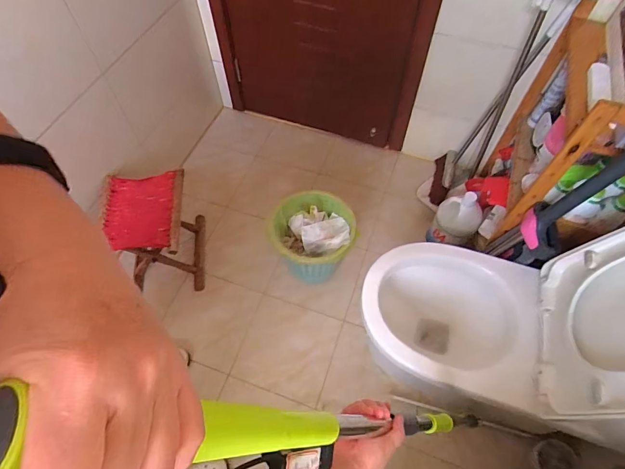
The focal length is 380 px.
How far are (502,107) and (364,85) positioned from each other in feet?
1.840

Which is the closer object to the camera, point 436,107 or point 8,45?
point 8,45

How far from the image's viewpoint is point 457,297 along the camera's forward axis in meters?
1.018

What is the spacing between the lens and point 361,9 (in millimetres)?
1386

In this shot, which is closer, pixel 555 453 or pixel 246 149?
pixel 555 453

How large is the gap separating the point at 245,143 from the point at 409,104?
0.751 m

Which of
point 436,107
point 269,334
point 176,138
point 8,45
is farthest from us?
point 176,138

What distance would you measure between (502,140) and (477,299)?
803 millimetres

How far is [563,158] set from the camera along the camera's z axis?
0.858 meters

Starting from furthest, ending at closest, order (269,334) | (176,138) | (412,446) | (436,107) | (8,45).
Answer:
(176,138) > (436,107) > (269,334) > (412,446) > (8,45)

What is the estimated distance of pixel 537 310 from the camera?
2.995 feet

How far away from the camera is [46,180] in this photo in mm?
228

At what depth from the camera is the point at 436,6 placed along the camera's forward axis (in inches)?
51.20

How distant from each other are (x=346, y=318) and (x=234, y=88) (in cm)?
118.8

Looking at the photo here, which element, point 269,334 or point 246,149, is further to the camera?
point 246,149

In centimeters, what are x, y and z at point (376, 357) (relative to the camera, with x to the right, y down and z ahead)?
(20.8, 39.7, 122.5)

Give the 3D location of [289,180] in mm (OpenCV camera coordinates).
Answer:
(-104, -239, 1687)

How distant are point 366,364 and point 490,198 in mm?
715

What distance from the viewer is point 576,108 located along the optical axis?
940mm

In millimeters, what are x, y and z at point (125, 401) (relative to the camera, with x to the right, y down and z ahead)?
(-74, 66, 151)

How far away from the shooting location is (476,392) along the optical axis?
84.2cm

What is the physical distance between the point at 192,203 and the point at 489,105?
4.009 feet

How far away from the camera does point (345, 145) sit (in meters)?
1.751
